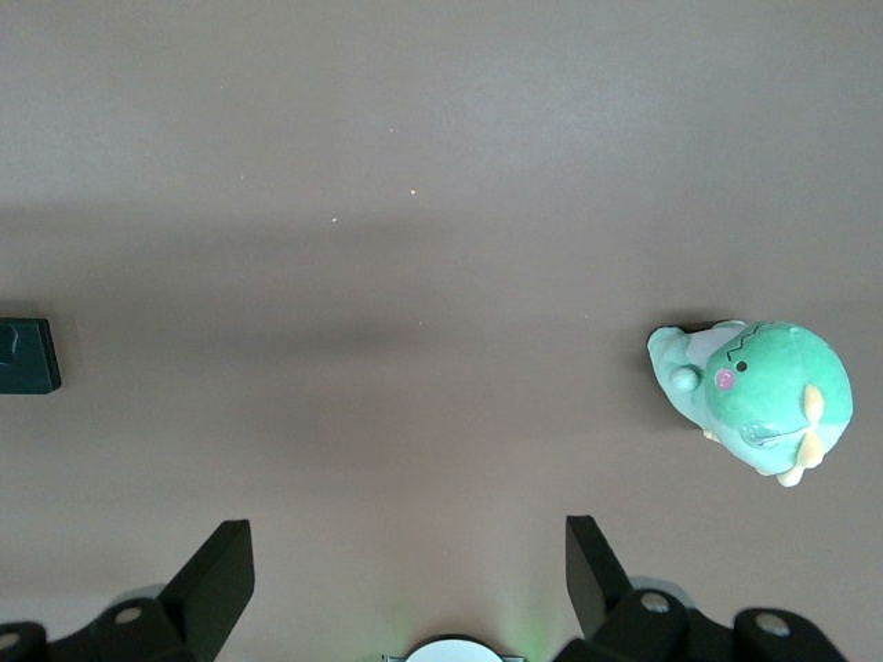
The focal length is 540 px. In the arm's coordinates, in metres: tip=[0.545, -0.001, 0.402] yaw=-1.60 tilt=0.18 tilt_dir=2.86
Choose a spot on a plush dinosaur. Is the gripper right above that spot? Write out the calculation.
Plush dinosaur: pixel (765, 389)
Going straight down, the gripper lands at: (448, 277)
Error right in the image: about 0.246 m
Error up in the image: about -0.056 m
Image right, in the arm's axes = (cos(yaw), sin(yaw)) = (cos(-1.60), sin(-1.60)) = (-0.029, -1.000)
Image up, in the arm's axes = (-sin(yaw), cos(yaw)) = (1.000, -0.029)
Move = error right * image right + error up * image up = 0.246 * (-0.029, -1.000) + (-0.056) * (1.000, -0.029) = (-0.063, -0.244) m
Goal = tip + move = (0.545, -0.001) + (-0.063, -0.244) = (0.482, -0.245) m
Length of the move = sqrt((-0.063)^2 + (-0.244)^2) = 0.252 m
Lined up (within 0.02 m)? 0.252 >= 0.02, so no
